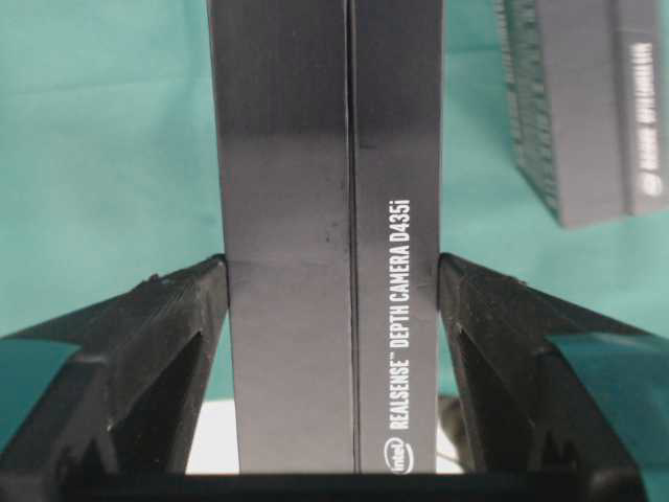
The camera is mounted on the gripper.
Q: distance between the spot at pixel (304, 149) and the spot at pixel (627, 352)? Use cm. 8.0 cm
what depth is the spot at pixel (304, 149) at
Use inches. 5.8 in
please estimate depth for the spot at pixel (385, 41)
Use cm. 14.2 cm
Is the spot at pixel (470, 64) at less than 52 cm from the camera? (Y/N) Y
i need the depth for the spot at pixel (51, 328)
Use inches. 4.2 in
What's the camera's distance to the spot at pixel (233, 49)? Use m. 0.142 m
